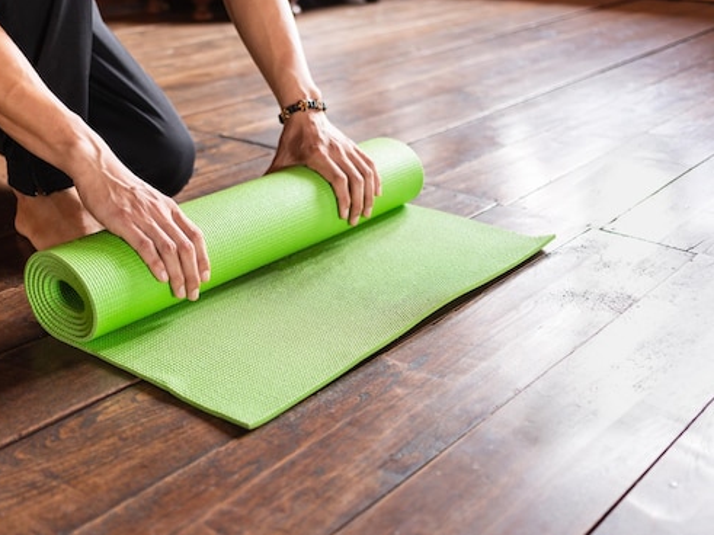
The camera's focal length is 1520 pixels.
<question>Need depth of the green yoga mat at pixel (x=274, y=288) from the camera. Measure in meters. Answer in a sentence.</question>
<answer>The green yoga mat at pixel (x=274, y=288) lies at roughly 1.833 meters from the camera.</answer>
